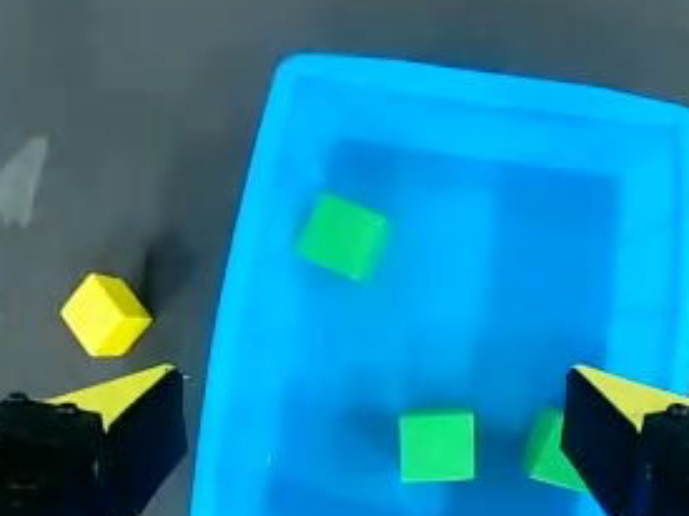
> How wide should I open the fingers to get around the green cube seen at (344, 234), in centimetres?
about 3.3 centimetres
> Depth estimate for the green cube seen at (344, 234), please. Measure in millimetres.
about 221 millimetres
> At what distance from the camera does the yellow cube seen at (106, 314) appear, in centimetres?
about 22.5 centimetres
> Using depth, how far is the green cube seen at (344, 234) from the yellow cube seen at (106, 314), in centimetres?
about 12.5 centimetres
